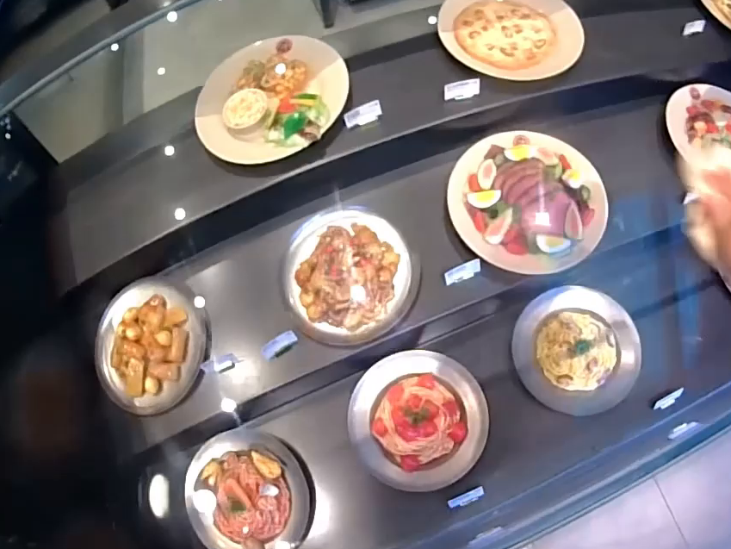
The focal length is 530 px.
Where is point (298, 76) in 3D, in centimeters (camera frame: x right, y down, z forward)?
(-12.9, -33.2, 85.1)

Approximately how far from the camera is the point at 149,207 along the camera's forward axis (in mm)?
1323

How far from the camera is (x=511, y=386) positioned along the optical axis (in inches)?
33.72

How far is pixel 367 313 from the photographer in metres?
0.83

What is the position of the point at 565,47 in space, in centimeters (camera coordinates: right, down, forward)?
(33.6, -43.0, 86.1)

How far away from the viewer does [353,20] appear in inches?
81.03

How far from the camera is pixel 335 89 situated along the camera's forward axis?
2.823ft

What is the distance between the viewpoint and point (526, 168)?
0.84 m

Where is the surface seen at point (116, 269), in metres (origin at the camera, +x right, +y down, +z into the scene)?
(-0.567, -0.030, 1.099)

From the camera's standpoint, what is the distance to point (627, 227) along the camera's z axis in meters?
1.95

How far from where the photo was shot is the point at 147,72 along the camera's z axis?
4.33 metres

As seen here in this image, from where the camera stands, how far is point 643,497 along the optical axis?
1.17 meters

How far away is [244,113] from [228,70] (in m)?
0.13
